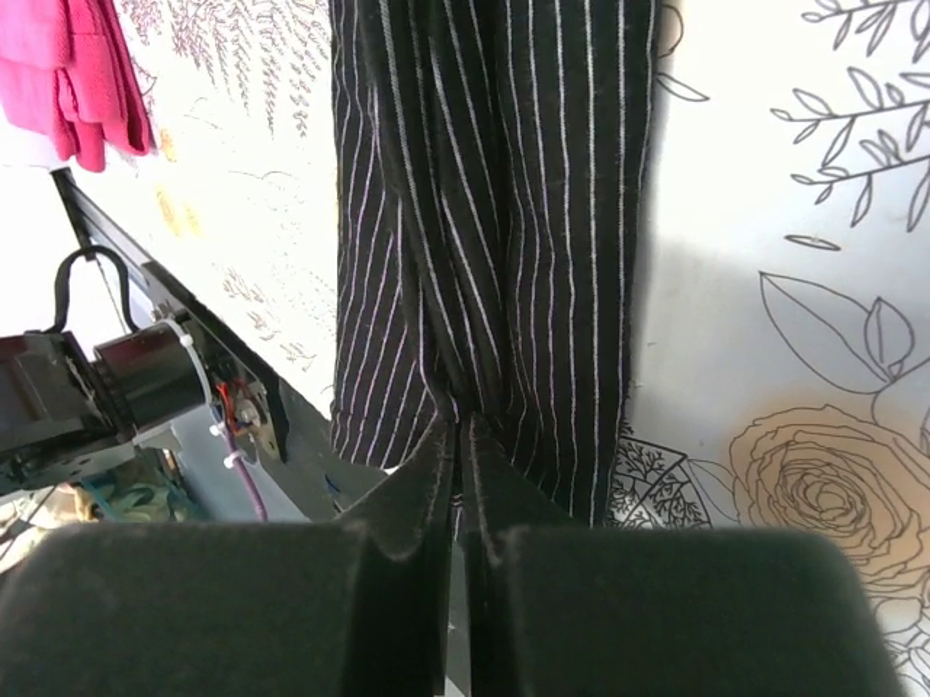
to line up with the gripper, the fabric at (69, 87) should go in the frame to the right.
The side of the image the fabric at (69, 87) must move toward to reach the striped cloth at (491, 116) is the right.
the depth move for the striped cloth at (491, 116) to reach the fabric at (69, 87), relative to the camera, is farther
